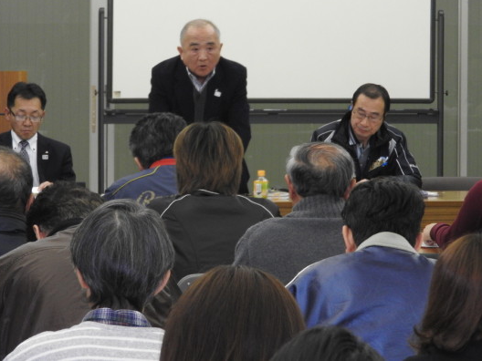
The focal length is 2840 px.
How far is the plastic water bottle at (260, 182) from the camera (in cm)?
1222.9
